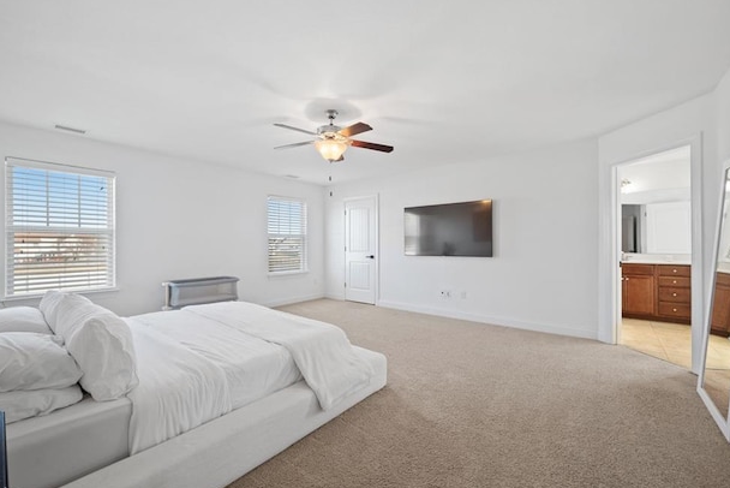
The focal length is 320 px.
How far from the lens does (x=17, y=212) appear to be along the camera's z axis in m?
3.38

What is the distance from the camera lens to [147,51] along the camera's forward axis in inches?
82.4

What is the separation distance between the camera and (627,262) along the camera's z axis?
199 inches

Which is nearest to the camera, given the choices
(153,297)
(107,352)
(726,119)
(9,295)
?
(107,352)

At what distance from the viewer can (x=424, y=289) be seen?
5.59 metres

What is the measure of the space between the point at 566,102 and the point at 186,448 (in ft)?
12.5

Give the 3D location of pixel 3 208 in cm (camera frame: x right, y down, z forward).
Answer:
(-377, -37, 327)

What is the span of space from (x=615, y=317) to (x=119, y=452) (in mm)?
4701

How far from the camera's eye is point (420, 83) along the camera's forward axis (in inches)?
101

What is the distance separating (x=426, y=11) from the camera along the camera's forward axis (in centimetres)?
178

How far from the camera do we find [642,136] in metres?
3.40

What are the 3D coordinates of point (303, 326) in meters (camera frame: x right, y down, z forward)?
(-0.50, 0.66, 2.58)

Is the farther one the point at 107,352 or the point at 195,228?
the point at 195,228

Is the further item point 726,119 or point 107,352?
point 726,119

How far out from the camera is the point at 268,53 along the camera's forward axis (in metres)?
2.13

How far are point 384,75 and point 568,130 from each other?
2542 millimetres

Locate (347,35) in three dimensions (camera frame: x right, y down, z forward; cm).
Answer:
(-11, -129, 196)

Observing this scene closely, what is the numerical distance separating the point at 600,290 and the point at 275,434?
398cm

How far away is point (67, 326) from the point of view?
177cm

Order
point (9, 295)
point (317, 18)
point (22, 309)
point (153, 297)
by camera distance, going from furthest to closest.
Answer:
point (153, 297)
point (9, 295)
point (22, 309)
point (317, 18)

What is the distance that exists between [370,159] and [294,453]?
3893 mm

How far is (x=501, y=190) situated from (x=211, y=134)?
3988 millimetres

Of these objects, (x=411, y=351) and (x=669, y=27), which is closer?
(x=669, y=27)
